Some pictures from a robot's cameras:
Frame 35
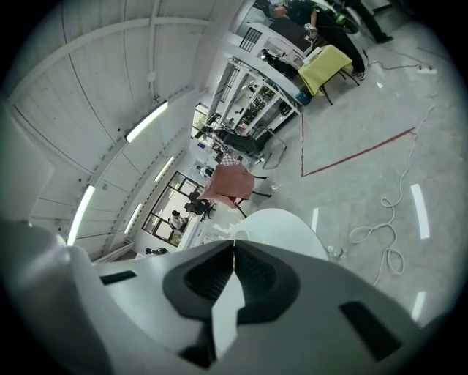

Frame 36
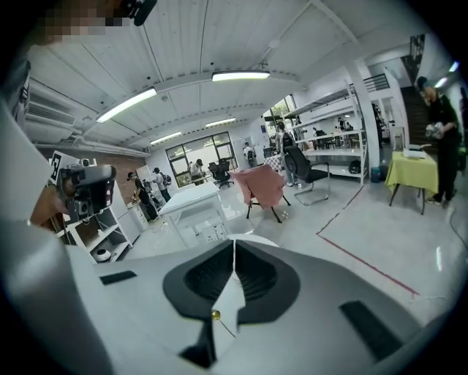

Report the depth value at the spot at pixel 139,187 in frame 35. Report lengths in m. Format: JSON {"estimate_m": 2.78}
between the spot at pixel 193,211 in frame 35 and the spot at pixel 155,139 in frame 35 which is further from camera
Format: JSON {"estimate": "spot at pixel 193,211 in frame 35"}
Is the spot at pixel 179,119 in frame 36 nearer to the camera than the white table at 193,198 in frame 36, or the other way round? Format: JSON {"estimate": "white table at 193,198 in frame 36"}
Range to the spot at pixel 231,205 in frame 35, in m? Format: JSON {"estimate_m": 1.53}
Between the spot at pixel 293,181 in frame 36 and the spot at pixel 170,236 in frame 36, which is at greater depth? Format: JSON {"estimate": "spot at pixel 293,181 in frame 36"}
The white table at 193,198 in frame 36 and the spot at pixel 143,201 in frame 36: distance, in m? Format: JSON {"estimate_m": 2.72}
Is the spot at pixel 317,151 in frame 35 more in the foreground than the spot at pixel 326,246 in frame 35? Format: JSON {"estimate": false}
